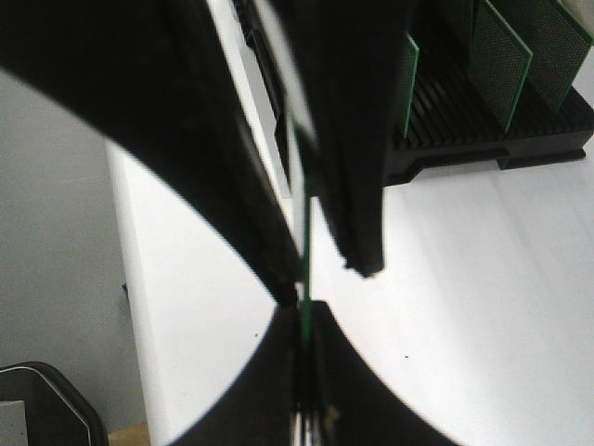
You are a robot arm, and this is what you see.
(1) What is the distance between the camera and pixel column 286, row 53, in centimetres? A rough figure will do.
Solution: 6
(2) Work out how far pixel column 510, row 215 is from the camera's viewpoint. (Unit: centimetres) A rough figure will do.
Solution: 33
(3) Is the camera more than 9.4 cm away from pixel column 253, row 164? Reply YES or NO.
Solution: NO.
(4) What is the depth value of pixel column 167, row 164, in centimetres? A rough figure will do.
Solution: 6
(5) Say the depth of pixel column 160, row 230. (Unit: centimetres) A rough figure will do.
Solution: 26
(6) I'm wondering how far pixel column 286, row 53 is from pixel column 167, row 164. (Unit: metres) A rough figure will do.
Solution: 0.02
